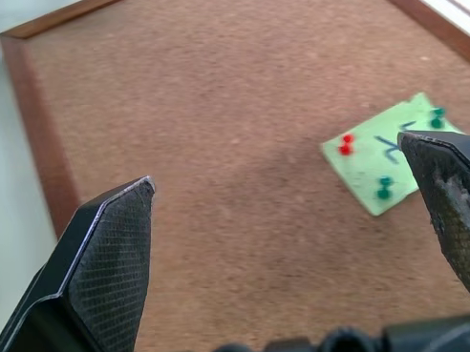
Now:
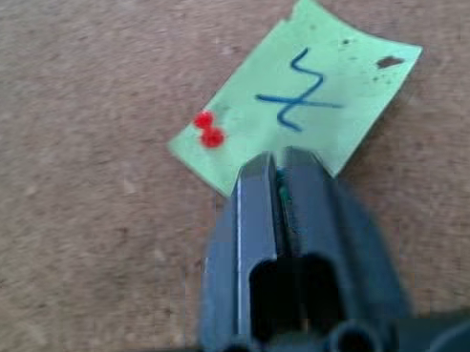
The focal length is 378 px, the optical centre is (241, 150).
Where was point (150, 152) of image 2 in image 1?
[307, 145]
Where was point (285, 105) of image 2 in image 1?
[391, 147]
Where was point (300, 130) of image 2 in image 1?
[396, 163]
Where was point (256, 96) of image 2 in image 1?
[376, 137]
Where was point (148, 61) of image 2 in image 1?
[317, 93]
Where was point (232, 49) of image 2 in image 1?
[369, 104]
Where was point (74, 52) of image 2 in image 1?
[274, 73]
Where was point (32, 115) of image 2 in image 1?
[242, 100]
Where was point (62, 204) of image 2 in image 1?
[251, 155]
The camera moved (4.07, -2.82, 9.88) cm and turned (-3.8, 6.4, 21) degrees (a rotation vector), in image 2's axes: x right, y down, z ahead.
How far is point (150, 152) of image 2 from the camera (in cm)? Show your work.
In image 1: (307, 145)
Lens distortion: small
Corrected for the turn = (307, 145) rotated by (3.8, -6.4, -21) degrees = (255, 105)
Parallax in x = 255 - 150 = 105 px
Pixels from centre = 255 - 241 = 14 px
Depth = (focal length · move right - pixels from centre · move ahead) / parallax = (378 · 4.07 - 14 · 9.88) / 105 = (1538.46 - 138.32) / 105 = 1400.14 / 105 = 13.3 cm
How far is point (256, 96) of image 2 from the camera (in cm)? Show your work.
In image 1: (376, 137)
Lens distortion: small
Corrected for the turn = (376, 137) rotated by (3.8, -6.4, -21) degrees = (314, 74)
Parallax in x = 314 - 256 = 58 px
Pixels from centre = 314 - 241 = 73 px
Depth = (focal length · move right - pixels from centre · move ahead) / parallax = (378 · 4.07 - 73 · 9.88) / 58 = (1538.46 - 721.24) / 58 = 817.22 / 58 = 14.1 cm
